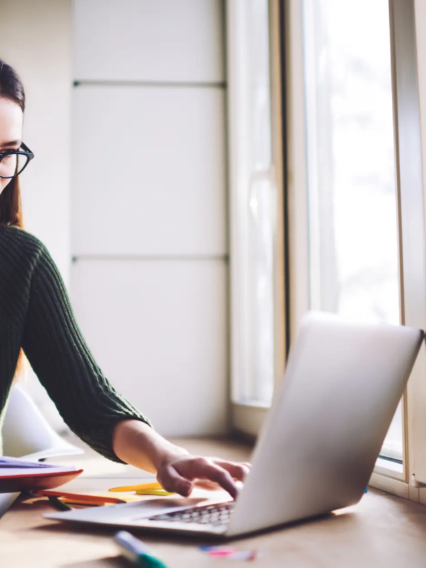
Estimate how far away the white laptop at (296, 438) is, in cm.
65.0
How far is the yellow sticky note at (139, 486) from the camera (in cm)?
95.0
